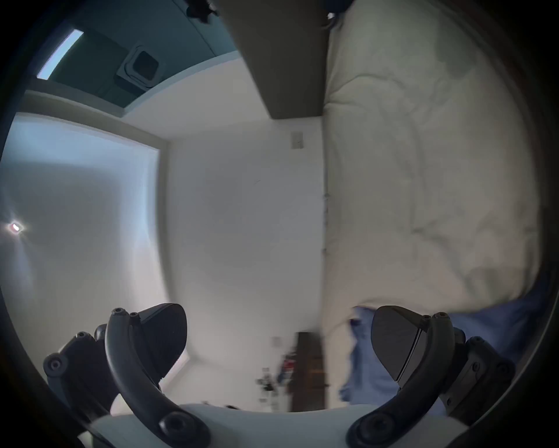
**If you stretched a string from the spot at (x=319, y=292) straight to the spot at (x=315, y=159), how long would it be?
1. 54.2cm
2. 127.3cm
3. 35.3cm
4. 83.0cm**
2.

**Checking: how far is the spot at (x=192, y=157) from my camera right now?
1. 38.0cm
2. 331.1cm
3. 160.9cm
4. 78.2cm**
3.

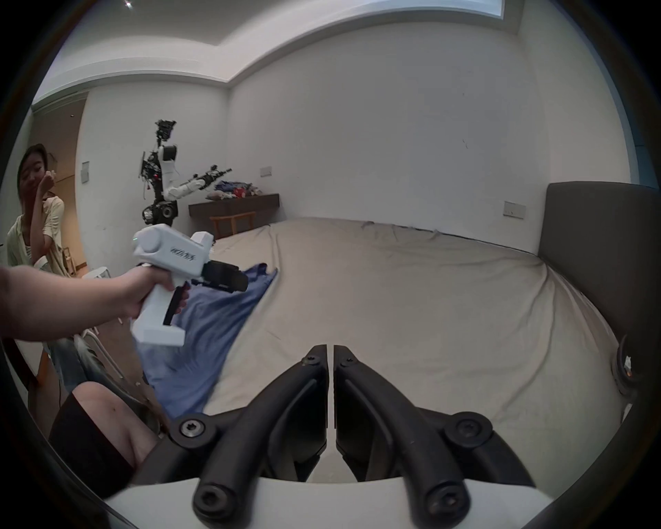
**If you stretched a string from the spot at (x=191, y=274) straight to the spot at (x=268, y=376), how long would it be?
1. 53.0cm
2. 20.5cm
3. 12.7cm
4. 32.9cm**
2.

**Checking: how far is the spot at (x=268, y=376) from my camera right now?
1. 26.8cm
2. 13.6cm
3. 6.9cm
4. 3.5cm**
1.

